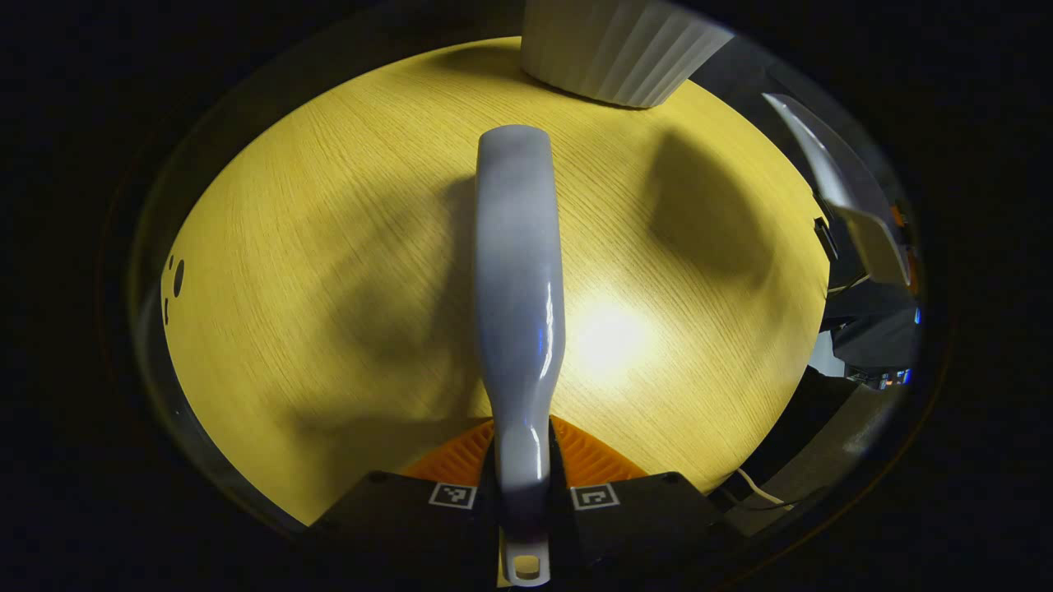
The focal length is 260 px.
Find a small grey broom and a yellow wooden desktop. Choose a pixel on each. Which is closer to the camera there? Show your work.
Small grey broom: pixel (518, 279), depth ≈ 9.5 cm
Yellow wooden desktop: pixel (313, 272), depth ≈ 12.4 cm
Compare the depths: 9.5 < 12.4
Closer to the camera: small grey broom
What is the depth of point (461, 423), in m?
0.128
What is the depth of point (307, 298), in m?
0.121
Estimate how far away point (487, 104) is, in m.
0.153
